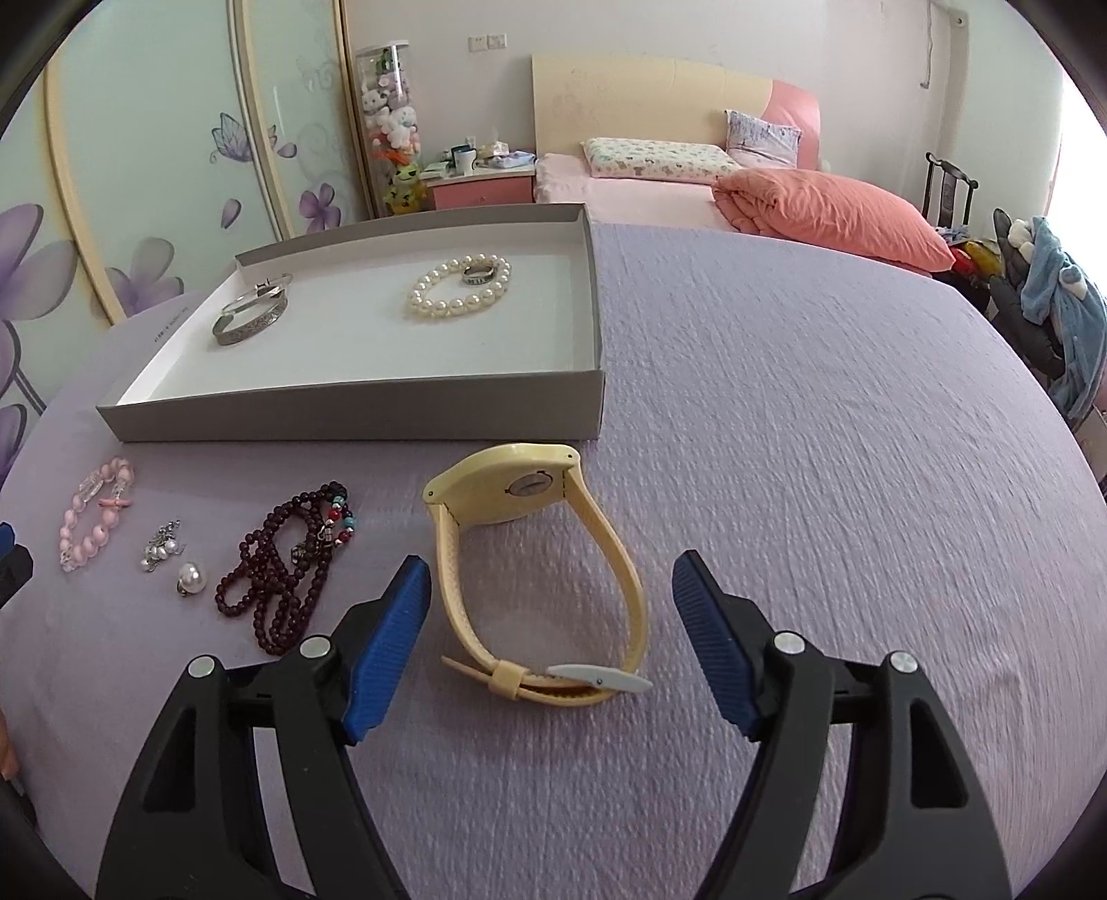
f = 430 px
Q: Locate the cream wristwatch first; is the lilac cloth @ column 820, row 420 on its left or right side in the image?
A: right
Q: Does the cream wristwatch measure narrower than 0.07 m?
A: yes
